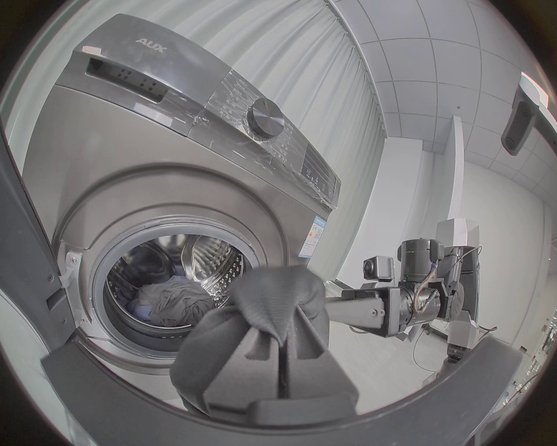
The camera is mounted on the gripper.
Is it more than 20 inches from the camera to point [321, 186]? No
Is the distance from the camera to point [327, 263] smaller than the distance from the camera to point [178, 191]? No
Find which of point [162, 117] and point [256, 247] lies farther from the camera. Point [256, 247]
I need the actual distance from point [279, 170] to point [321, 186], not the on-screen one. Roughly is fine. Around 5 inches
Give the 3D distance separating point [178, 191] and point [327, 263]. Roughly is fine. Around 79 inches
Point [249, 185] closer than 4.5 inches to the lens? No
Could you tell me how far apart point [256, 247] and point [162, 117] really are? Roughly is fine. Around 10 inches
